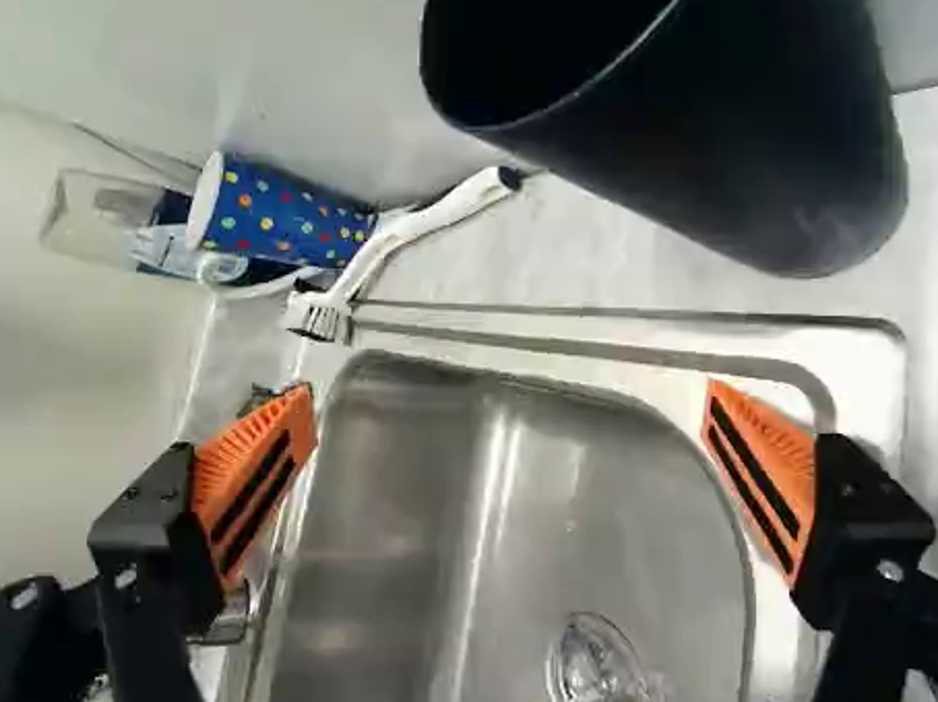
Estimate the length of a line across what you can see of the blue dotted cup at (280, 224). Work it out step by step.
Actual size ≈ 7.7 cm
Edge pixels: (272, 258), (292, 176)
Apparent size = √((292 - 272)² + (258 - 176)²) = 84 px
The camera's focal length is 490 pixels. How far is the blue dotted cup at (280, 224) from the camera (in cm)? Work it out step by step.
Depth = focal length · actual size / apparent size = 490 · 7.7 / 84 = 44.9 cm
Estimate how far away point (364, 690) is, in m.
0.491
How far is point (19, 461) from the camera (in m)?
0.447
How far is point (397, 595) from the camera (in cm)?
51.4
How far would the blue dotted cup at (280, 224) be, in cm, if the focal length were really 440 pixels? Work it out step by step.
Depth = focal length · actual size / apparent size = 440 · 7.7 / 84 = 40.3 cm
